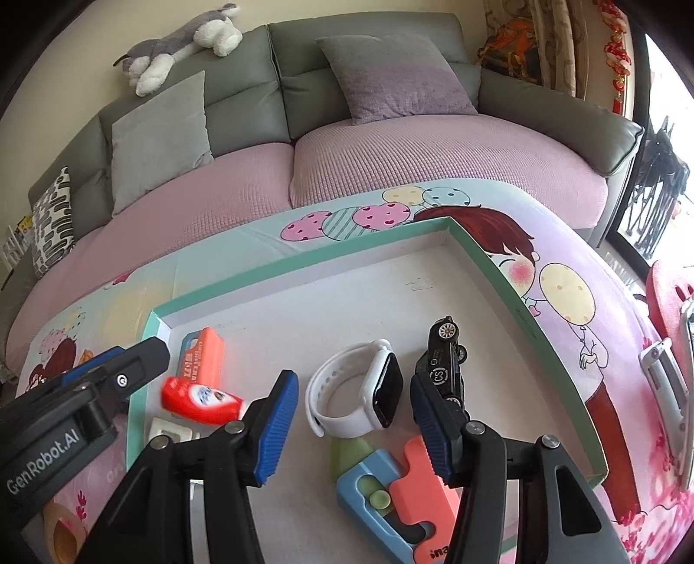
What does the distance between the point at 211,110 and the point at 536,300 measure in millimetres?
999

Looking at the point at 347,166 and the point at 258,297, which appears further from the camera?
the point at 347,166

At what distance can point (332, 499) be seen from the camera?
0.122m

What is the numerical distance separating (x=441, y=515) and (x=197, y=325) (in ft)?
0.786

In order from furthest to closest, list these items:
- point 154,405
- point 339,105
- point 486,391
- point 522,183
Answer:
point 339,105
point 522,183
point 154,405
point 486,391

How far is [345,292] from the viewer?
8.45 inches

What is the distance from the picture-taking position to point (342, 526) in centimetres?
11.1

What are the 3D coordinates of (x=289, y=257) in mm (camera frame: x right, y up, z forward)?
(-50, 40, 209)

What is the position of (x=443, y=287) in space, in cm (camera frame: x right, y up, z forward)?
(7.3, 1.5, 20.2)

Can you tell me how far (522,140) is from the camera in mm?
448

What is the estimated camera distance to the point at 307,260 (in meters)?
0.213

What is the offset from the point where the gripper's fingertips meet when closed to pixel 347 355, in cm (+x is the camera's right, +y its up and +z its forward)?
(-0.4, 0.7, 2.8)

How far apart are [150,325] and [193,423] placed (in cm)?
10.5

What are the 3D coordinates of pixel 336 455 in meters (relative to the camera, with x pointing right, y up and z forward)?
(-0.008, -0.080, 0.127)

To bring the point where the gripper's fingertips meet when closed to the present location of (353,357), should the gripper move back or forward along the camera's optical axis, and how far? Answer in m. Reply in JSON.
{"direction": "forward", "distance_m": 0.029}

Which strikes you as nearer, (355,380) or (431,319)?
(355,380)

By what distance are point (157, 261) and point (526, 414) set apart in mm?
461

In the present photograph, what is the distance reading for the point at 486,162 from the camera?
1.258 feet

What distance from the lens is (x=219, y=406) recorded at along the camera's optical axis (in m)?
0.144

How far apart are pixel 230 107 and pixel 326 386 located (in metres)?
0.933

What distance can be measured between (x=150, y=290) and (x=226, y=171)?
0.400 meters

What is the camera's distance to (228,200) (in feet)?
1.364

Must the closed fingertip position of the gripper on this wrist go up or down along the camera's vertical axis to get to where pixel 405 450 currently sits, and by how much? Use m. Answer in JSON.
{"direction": "down", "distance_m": 0.035}

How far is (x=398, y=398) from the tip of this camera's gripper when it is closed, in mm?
35

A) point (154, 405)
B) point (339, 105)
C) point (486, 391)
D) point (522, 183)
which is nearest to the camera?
point (486, 391)

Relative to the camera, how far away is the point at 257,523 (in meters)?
0.114
